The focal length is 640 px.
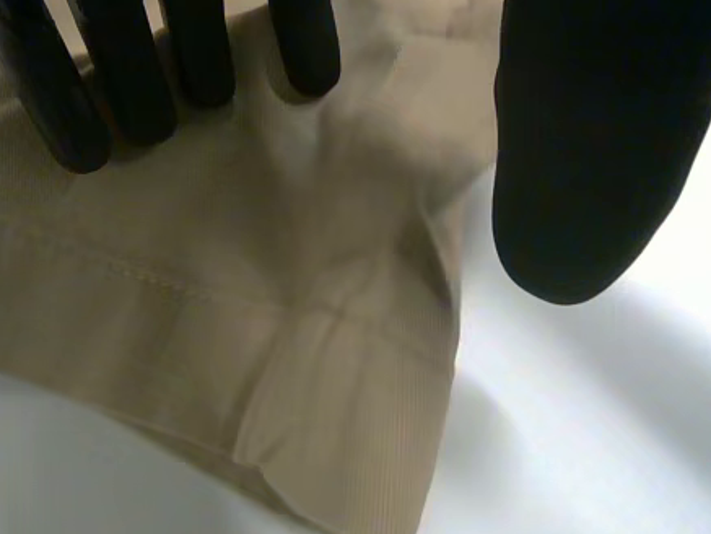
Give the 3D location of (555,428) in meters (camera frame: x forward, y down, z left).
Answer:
(0.174, 0.042, -0.051)

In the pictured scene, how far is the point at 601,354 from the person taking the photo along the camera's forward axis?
0.616ft

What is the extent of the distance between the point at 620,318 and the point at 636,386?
21 millimetres

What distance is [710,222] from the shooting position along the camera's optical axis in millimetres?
218

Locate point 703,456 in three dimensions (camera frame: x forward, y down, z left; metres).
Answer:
(0.176, 0.049, -0.089)

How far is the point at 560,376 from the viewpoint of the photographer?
182 millimetres

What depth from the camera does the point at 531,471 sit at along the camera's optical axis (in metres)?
0.167

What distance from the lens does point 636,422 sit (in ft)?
0.585

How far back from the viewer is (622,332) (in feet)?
0.631

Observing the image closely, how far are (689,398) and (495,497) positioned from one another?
64 millimetres

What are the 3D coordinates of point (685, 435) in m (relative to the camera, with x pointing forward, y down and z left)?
(0.178, 0.044, -0.086)

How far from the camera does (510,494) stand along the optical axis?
16.3 cm

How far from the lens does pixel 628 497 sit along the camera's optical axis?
16.8 centimetres

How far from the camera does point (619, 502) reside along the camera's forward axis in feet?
0.546
